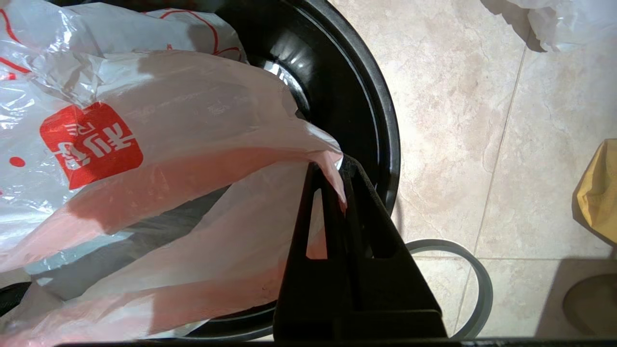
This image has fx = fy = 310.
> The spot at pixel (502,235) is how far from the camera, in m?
about 0.543 meters
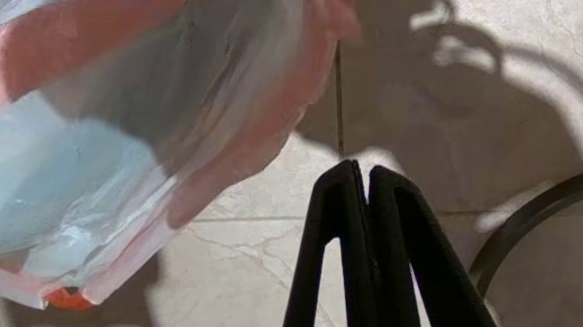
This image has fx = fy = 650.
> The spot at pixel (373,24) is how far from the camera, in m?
about 0.462 meters
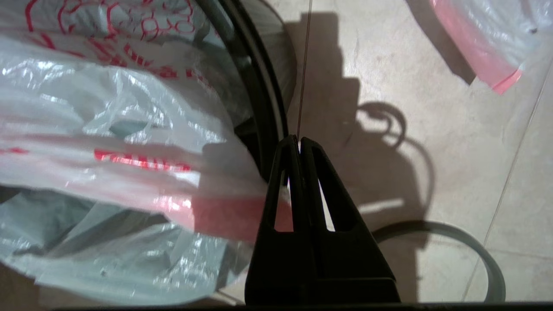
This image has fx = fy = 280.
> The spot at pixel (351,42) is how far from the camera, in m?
about 0.367 meters
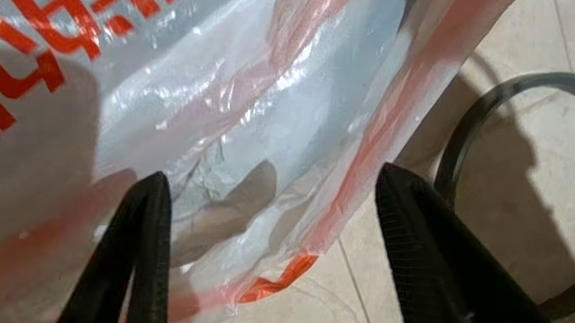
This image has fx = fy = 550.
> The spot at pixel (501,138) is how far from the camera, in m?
about 0.578 meters
